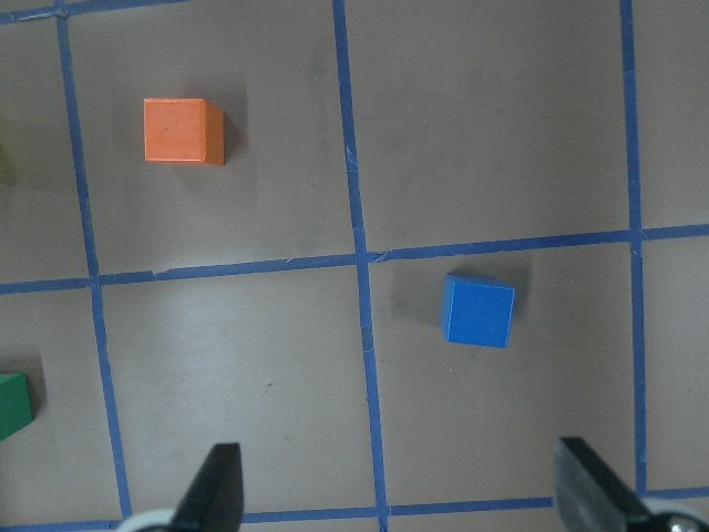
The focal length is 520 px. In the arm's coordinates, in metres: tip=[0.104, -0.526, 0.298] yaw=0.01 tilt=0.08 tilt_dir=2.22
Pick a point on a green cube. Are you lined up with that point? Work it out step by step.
Green cube: at (16, 407)
Where the gripper would land: (388, 315)
Offset right in the image ~ -0.340 m
Offset up in the image ~ -0.077 m
Image right, in the arm's axes = (cos(yaw), sin(yaw)) = (cos(0.01), sin(0.01)) = (1.000, 0.010)
Image up, in the arm's axes = (-sin(yaw), cos(yaw)) = (-0.010, 1.000)
Move = offset right * image right + offset up * image up = -0.340 * (1.000, 0.010) + (-0.077) * (-0.010, 1.000) = (-0.339, -0.080) m
Goal = tip + move = (0.104, -0.526) + (-0.339, -0.080) = (-0.235, -0.606) m
Length of the move = sqrt((-0.339)**2 + (-0.080)**2) = 0.348 m
Lined up (within 0.02 m)? 0.348 >= 0.02, so no
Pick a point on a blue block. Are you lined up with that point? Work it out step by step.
Blue block: at (476, 313)
Where the gripper would land: (388, 315)
Offset right in the image ~ 0.069 m
Offset up in the image ~ 0.009 m
Image right, in the arm's axes = (cos(yaw), sin(yaw)) = (cos(0.01), sin(0.01)) = (1.000, 0.010)
Image up, in the arm's axes = (-sin(yaw), cos(yaw)) = (-0.010, 1.000)
Move = offset right * image right + offset up * image up = 0.069 * (1.000, 0.010) + 0.009 * (-0.010, 1.000) = (0.069, 0.010) m
Goal = tip + move = (0.104, -0.526) + (0.069, 0.010) = (0.173, -0.516) m
Length of the move = sqrt(0.069**2 + 0.010**2) = 0.070 m
Lined up (within 0.02 m)? 0.070 >= 0.02, so no
